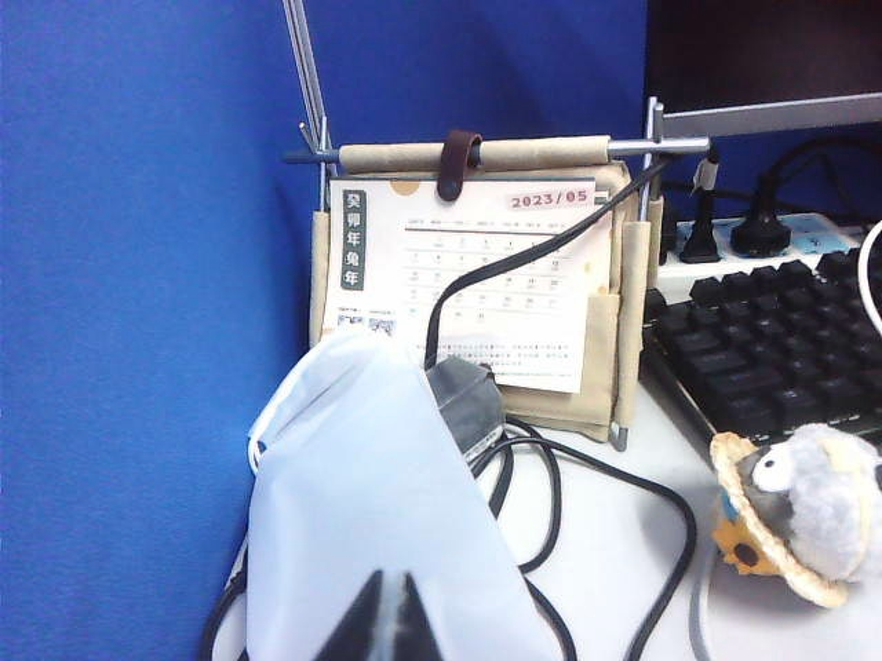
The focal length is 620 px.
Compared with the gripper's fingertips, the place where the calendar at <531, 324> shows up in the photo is higher.
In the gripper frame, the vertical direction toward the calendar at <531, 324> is down.
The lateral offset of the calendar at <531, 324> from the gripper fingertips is 5.0 centimetres to the right.
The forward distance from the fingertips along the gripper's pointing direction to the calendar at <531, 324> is 23.9 centimetres.
